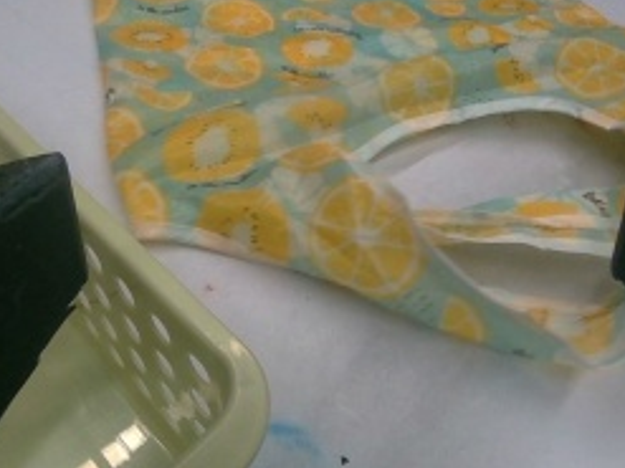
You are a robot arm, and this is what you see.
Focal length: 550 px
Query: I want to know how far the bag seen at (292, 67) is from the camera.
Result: Approx. 33.4 cm.
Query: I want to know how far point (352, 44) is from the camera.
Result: Approx. 35.9 cm.
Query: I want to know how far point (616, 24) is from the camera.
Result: Approx. 40.9 cm.
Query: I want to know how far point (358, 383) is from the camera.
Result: Approx. 20.2 cm.
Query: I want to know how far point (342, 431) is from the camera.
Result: Approx. 18.9 cm.
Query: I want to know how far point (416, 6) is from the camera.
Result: Approx. 39.5 cm.
